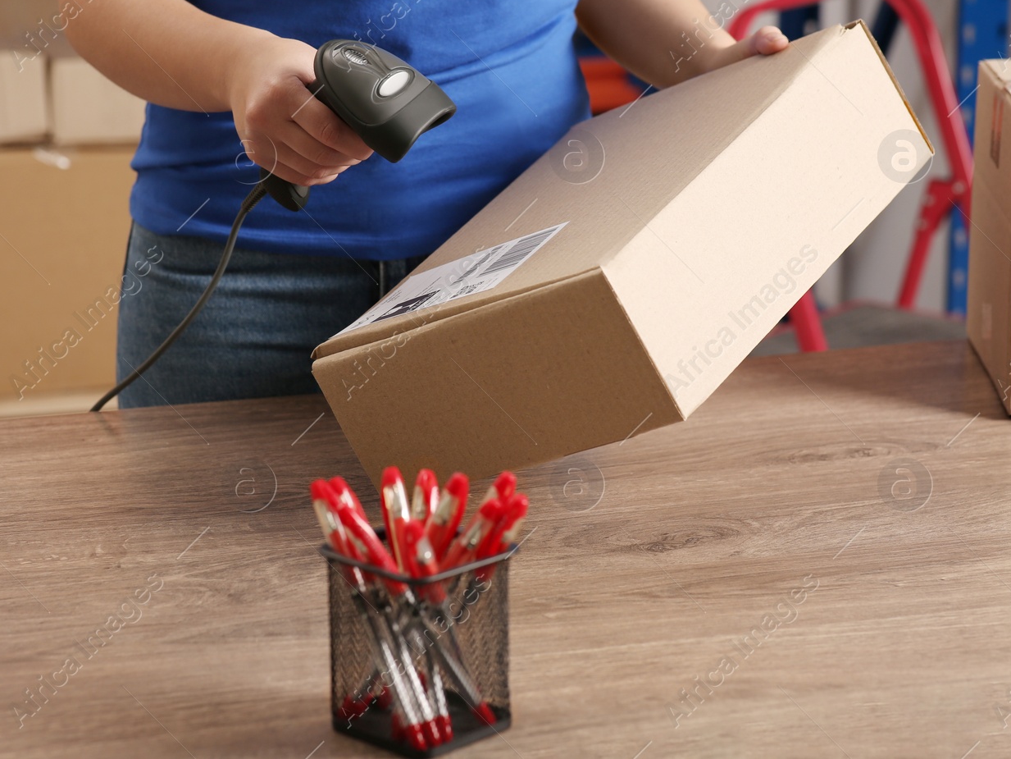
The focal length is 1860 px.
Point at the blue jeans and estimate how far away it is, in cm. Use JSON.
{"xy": [235, 318], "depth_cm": 125.8}
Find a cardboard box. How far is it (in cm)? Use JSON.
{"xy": [623, 264], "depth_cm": 97.1}
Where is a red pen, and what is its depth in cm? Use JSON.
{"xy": [387, 636], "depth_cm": 86.6}
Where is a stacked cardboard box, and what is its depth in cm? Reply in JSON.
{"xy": [3, 272], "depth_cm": 236.6}
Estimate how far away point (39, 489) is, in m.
1.15
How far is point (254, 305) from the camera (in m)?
1.25
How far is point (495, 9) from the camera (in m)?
1.24
